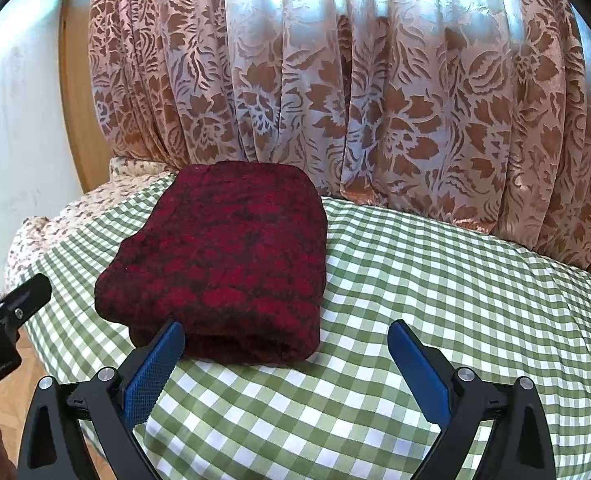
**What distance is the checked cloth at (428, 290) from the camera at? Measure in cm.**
29.6 centimetres

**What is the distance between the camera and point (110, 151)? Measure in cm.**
78.0 centimetres

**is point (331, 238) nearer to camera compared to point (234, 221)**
Nope

